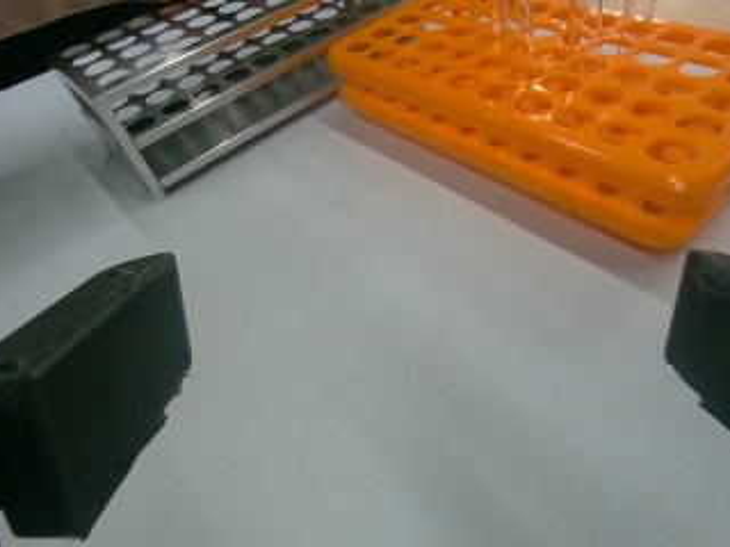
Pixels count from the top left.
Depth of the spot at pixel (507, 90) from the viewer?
It's about 24.9 cm away.

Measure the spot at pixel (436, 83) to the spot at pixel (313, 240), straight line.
Roughly 10.7 cm.

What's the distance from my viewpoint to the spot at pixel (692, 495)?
Looks like 15.3 cm.

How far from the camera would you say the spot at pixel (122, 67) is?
Approximately 29.6 cm.

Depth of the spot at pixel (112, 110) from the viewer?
That's 31.2 cm.

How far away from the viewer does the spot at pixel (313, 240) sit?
Looks like 27.2 cm.

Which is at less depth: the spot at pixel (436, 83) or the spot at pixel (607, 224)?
The spot at pixel (607, 224) is the nearer one.

